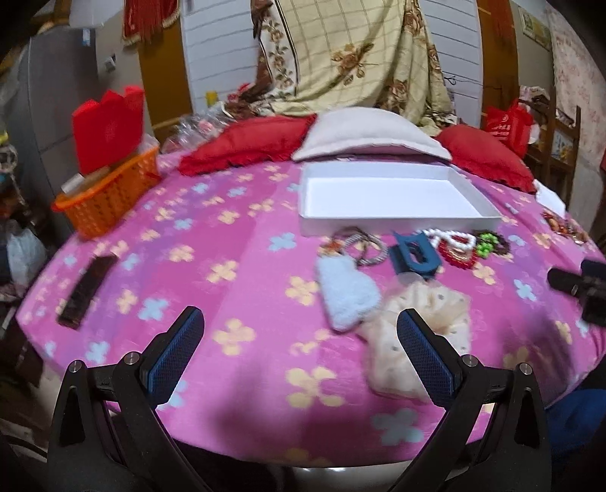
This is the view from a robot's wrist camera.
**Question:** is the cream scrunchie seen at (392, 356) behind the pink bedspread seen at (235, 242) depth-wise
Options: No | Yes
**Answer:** No

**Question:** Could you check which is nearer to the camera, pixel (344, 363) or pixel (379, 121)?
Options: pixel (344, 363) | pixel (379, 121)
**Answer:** pixel (344, 363)

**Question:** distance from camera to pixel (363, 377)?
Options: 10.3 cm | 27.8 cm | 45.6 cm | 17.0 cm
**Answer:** 17.0 cm

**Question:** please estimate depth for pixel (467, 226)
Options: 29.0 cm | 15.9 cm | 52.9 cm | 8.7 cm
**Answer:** 29.0 cm

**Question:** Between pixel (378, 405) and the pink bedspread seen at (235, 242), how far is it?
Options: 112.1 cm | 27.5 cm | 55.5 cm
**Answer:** 27.5 cm

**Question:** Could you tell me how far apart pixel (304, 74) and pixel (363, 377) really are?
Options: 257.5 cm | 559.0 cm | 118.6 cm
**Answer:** 118.6 cm

